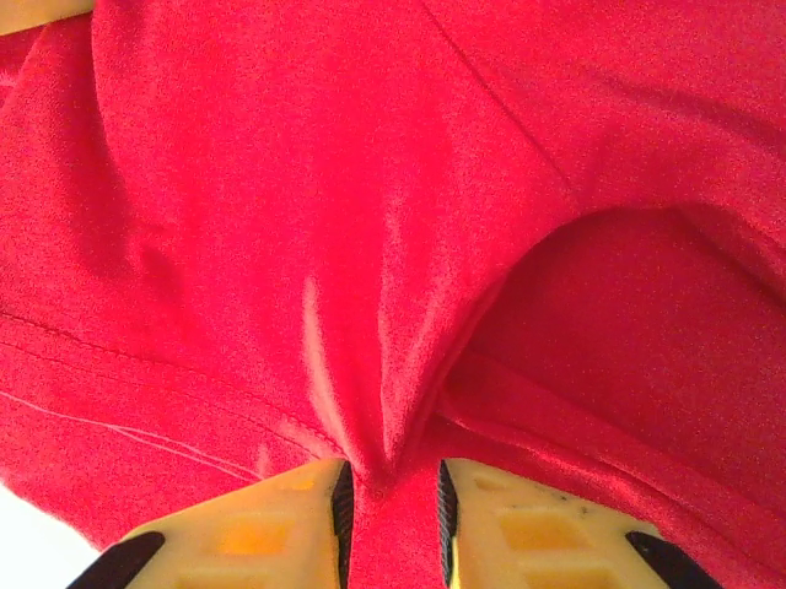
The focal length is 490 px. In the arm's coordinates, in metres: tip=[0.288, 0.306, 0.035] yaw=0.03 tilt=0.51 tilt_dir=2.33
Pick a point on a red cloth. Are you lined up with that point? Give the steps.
Red cloth: pixel (394, 236)
Spot straight below the gripper: (413, 460)
Error right in the image ≈ -0.004 m
Error up in the image ≈ 0.047 m
Image right, in the arm's axes = (cos(yaw), sin(yaw)) = (cos(0.03), sin(0.03)) = (1.000, 0.030)
Image up, in the arm's axes = (-sin(yaw), cos(yaw)) = (-0.030, 1.000)
Move = error right × image right + error up × image up = -0.004 × (1.000, 0.030) + 0.047 × (-0.030, 1.000) = (-0.005, 0.047) m
Target = tip + move = (0.288, 0.306) + (-0.005, 0.047) = (0.283, 0.353) m
Distance to move = √((-0.005)² + 0.047²) = 0.047 m
Lined up (within 0.02 m)? 0.047 ≥ 0.02, so no
